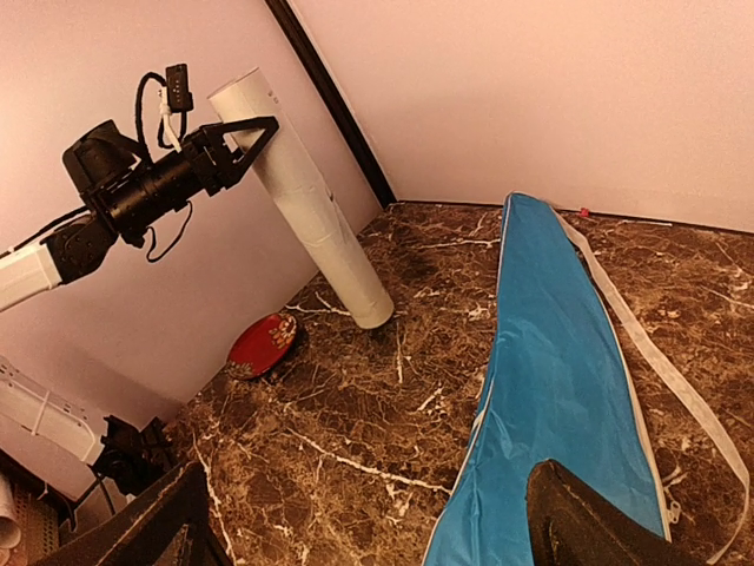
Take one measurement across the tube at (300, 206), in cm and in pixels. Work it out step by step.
Actual size ≈ 6.8 cm
Edge pixels: (284, 217), (329, 188)
Apparent size = √((329 - 284)² + (217 - 188)²) = 54 px
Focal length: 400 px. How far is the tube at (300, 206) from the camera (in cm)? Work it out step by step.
Depth = focal length · actual size / apparent size = 400 · 6.8 / 54 = 50.4 cm
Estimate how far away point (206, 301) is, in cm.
74.9
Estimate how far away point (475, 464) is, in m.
0.36
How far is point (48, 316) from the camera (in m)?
0.55
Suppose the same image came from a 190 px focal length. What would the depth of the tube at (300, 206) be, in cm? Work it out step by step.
Depth = focal length · actual size / apparent size = 190 · 6.8 / 54 = 23.9 cm
